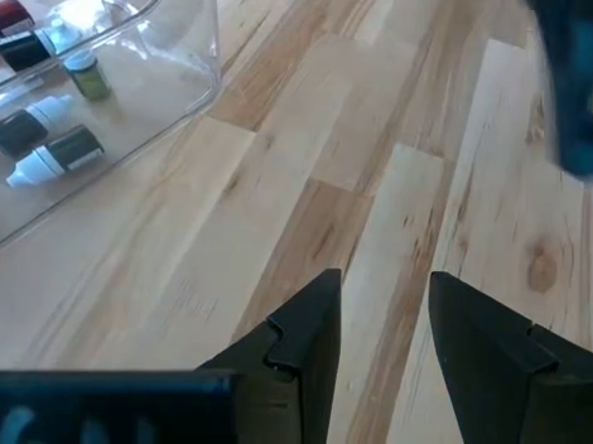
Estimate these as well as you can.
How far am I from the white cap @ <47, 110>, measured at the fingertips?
I estimate 26.8 centimeters.

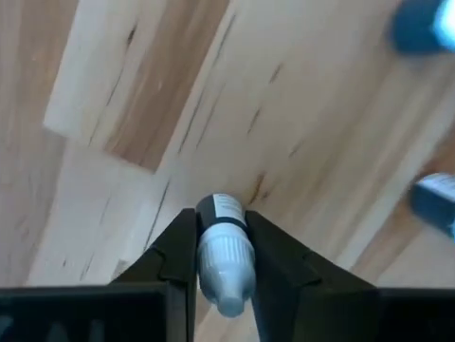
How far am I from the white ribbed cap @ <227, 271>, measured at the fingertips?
I estimate 3.2 centimeters.

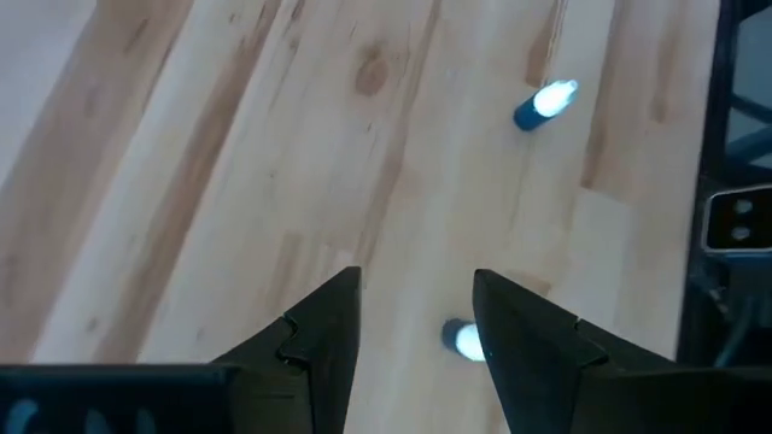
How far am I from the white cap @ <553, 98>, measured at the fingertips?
I estimate 17.1 centimeters.

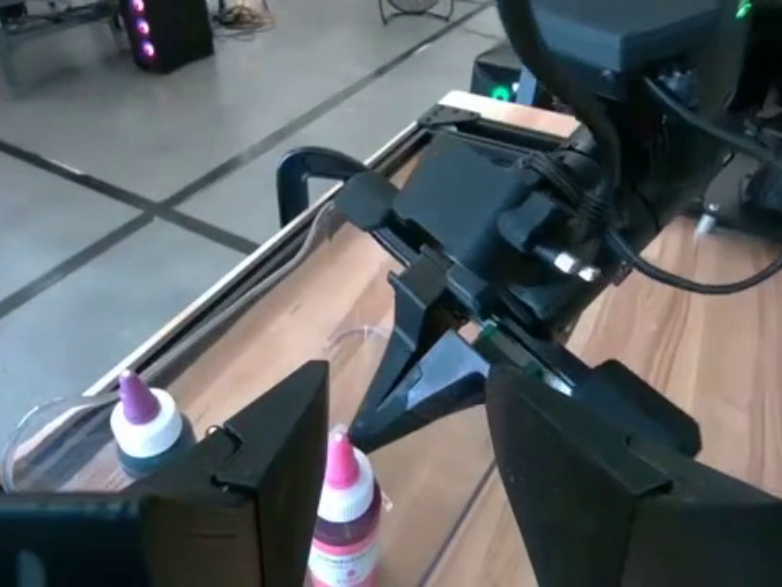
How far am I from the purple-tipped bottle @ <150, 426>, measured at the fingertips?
I estimate 15.8 centimeters.

